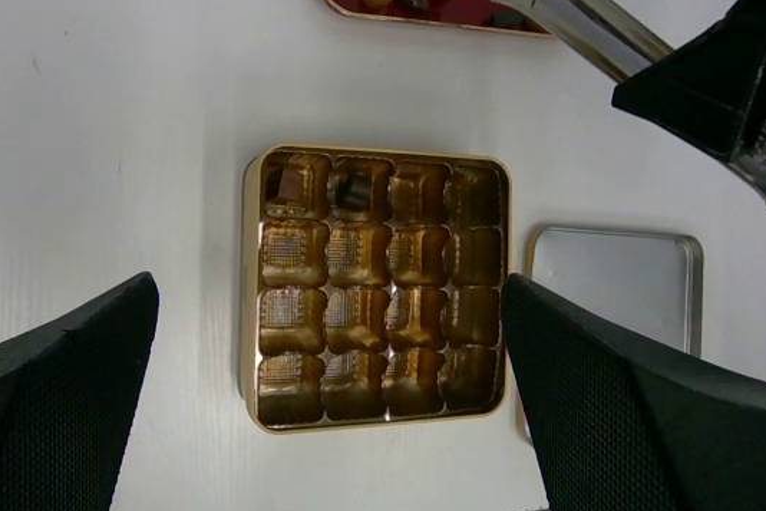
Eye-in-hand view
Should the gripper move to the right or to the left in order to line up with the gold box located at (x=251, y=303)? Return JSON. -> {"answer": "left"}
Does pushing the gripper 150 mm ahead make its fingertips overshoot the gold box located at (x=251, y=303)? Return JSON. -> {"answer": true}
